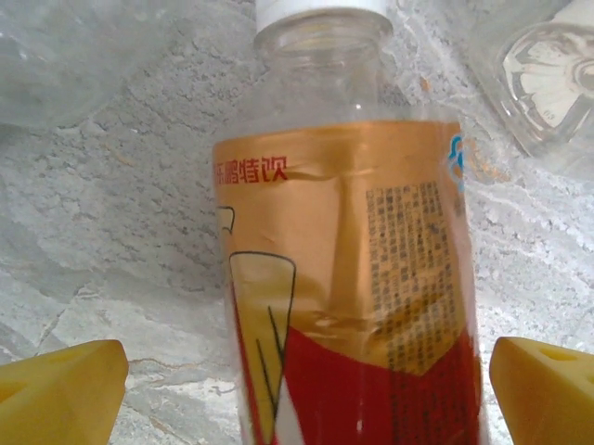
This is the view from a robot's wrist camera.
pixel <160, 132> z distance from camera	110 millimeters
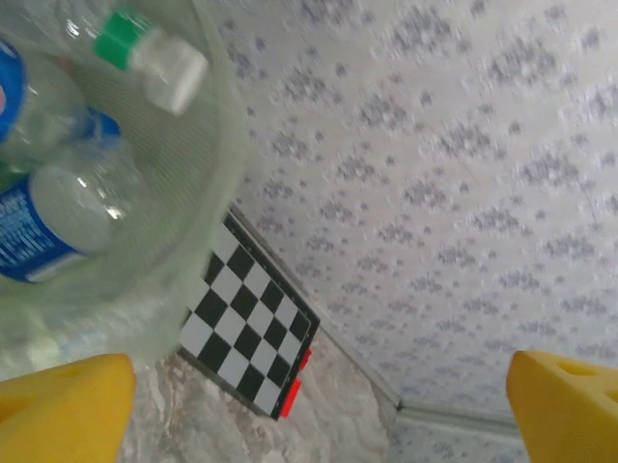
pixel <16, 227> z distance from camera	197 millimeters
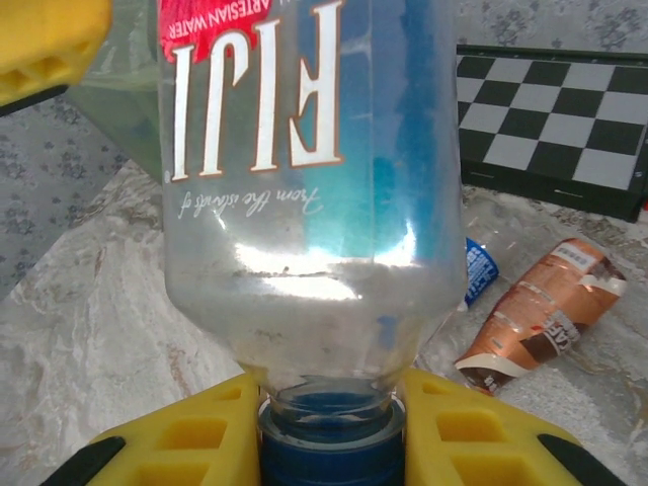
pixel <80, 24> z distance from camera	122 millimeters
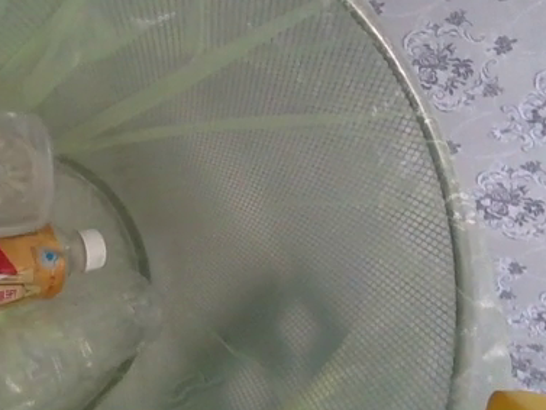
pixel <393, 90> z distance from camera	281 millimeters
